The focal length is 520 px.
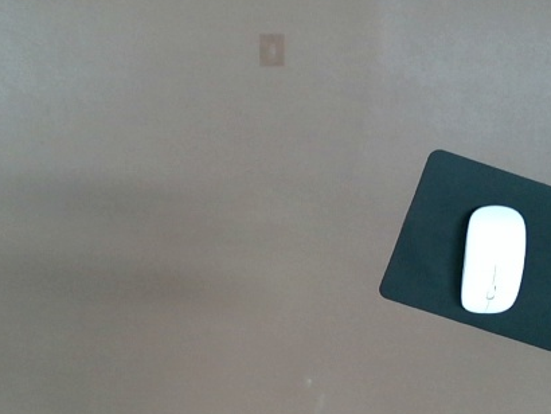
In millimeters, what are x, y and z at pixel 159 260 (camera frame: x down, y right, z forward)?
(57, -124, 551)

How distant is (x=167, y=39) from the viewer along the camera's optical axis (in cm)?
52.0

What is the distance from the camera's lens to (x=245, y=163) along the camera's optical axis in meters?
0.533

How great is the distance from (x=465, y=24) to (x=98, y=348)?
50.6 centimetres

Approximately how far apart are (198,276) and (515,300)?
0.335 meters

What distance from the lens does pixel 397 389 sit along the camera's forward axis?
56.0 cm

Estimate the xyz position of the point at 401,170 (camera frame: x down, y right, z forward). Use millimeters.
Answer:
(-36, 126, 527)

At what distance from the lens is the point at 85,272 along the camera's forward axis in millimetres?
557

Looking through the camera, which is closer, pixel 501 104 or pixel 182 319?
pixel 501 104

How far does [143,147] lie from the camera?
53.5 cm

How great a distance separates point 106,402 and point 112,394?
13 millimetres

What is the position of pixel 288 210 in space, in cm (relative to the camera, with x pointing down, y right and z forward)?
(0.4, 1.3, 53.7)

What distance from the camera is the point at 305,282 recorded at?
0.548m

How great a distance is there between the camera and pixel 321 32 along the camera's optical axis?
0.512 meters

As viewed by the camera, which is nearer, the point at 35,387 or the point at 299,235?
the point at 299,235

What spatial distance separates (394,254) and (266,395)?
8.29 inches

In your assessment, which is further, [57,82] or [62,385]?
[62,385]

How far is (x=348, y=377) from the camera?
0.560 metres

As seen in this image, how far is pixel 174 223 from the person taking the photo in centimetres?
54.5

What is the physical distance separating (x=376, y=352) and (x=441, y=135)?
0.777ft

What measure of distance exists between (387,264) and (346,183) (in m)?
0.095
